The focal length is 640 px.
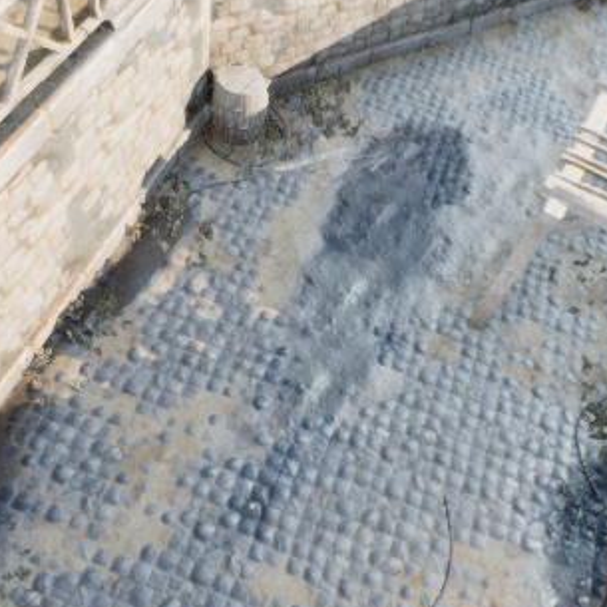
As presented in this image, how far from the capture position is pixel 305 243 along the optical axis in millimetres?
11211

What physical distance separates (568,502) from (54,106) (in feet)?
28.1

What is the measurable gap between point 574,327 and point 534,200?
303 cm

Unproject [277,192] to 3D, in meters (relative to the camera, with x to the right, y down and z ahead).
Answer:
(-0.47, -1.99, 11.85)

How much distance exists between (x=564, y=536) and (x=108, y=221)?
826cm

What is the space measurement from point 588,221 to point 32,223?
7075 millimetres

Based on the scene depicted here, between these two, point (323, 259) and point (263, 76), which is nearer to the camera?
point (323, 259)

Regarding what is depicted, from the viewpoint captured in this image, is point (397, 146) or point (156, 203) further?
point (397, 146)

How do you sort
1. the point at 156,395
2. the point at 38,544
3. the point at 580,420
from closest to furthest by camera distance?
the point at 38,544 → the point at 156,395 → the point at 580,420

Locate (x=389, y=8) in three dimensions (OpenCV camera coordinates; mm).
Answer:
(1795, -6083, 13777)

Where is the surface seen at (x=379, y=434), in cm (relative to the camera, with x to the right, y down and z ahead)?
(112, 196, 923)

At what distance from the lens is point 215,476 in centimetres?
851

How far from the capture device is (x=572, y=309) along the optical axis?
1107 cm

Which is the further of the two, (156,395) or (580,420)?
(580,420)

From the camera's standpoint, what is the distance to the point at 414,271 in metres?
11.2

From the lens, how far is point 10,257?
7878 mm

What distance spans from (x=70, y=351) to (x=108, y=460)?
1840 mm

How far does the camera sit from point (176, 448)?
8664 mm

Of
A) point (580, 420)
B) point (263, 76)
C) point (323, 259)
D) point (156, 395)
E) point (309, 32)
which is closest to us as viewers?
point (156, 395)

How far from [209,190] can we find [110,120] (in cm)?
274

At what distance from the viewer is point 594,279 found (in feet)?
38.4

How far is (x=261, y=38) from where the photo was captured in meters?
12.3

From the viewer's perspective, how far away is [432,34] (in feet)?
49.7
